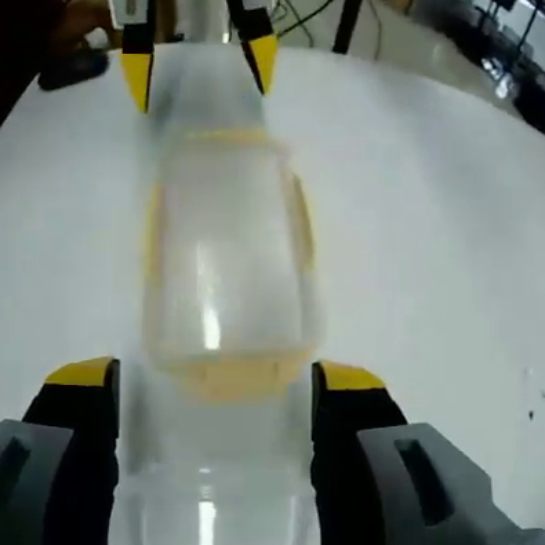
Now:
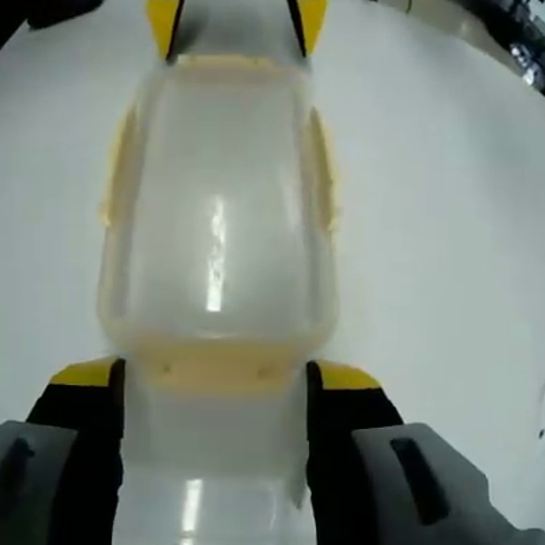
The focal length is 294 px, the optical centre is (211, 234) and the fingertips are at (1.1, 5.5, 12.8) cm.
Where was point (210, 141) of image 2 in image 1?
[213, 199]
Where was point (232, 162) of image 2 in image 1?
[232, 214]
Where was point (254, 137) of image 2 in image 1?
[248, 195]
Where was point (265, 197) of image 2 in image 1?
[260, 240]
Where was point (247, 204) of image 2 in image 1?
[246, 246]
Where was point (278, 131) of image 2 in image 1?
[267, 190]
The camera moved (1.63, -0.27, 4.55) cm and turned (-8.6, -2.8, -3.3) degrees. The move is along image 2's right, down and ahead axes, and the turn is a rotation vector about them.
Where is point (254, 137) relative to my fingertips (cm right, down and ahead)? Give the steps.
Same point in image 1: (248, 195)
Lens distortion: too large to triangulate
Depth ≈ 15.9 cm
Right of the camera ≈ 2.5 cm
Down from the camera ≈ -5.5 cm
Offset = (right, down, depth) − fingertips = (2.5, -5.5, 15.9) − (1.1, 5.5, 12.8) = (1.4, -11.0, 3.1) cm
Would the fingertips close on that exact spot? no
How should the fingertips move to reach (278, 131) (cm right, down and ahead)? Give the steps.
Same point in image 1: (267, 190)
Lens distortion: too large to triangulate
Depth ≈ 16.1 cm
Right of the camera ≈ 3.9 cm
Down from the camera ≈ -6.0 cm
Offset = (right, down, depth) − fingertips = (3.9, -6.0, 16.1) − (1.1, 5.5, 12.8) = (2.8, -11.5, 3.3) cm
Would the fingertips close on that exact spot? no
